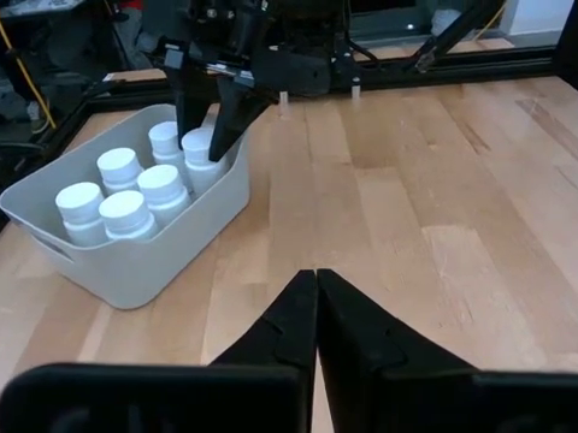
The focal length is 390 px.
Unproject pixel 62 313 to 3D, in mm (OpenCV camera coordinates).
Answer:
(-188, 80, 309)

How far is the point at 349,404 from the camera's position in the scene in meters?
0.072

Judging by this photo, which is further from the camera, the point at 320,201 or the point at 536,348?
the point at 320,201

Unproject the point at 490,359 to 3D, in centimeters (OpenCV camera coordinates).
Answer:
(13.4, 9.5, 26.5)

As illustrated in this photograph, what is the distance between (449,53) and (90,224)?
1.901 ft

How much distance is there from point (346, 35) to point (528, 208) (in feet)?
1.154

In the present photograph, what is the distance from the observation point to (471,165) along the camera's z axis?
0.433 m

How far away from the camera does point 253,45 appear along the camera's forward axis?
0.300 m

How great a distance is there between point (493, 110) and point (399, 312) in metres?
0.360

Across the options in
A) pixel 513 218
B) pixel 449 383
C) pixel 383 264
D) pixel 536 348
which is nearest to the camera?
pixel 449 383

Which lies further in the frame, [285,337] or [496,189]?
[496,189]

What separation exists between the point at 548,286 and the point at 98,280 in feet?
1.116

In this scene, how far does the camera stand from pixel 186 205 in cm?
34.2

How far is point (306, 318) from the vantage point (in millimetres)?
74

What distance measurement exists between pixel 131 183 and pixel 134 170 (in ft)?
0.040

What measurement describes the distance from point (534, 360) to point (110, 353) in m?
0.295

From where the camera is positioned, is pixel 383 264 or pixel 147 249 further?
pixel 383 264

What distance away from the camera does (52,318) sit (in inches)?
12.03

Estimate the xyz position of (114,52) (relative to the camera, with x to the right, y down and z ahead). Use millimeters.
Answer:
(-983, -927, 2145)

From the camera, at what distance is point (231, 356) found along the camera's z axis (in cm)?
6.0

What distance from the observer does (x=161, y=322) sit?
0.978 feet

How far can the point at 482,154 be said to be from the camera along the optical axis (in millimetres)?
447

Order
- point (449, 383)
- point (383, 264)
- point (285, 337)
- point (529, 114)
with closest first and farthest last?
1. point (449, 383)
2. point (285, 337)
3. point (383, 264)
4. point (529, 114)
